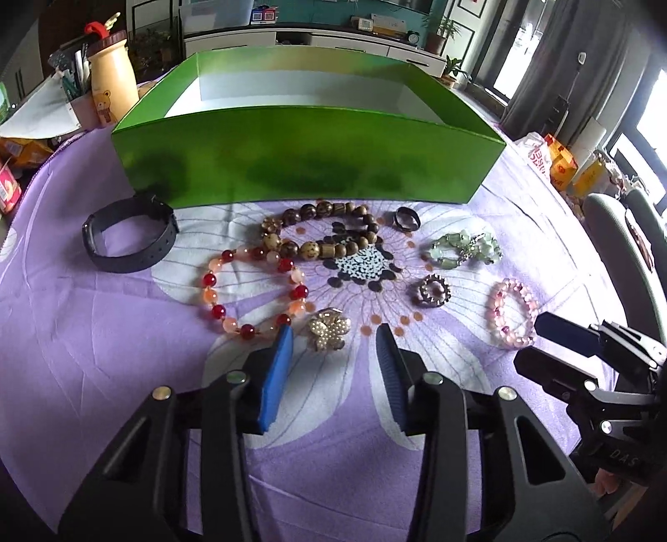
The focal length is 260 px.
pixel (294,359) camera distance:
12 cm
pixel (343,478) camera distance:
9 cm
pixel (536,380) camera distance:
10 cm
